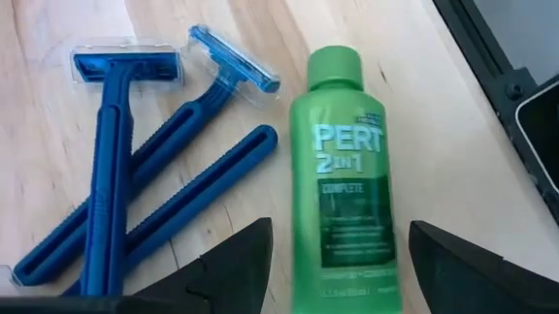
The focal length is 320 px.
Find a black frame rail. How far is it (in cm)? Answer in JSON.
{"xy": [505, 87], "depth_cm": 14.3}
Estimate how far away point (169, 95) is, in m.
0.132
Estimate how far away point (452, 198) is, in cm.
13.2
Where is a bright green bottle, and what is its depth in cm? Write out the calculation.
Position in the image: (346, 184)
Edges: (292, 186), (389, 184)
Apparent size = √((389 − 292)² + (186 − 184)²) = 97 px
Actual size ≈ 3.3 cm
Depth = focal length × actual size / apparent size = 320 × 3.3 / 97 = 10.9 cm
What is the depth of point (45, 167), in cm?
12.1
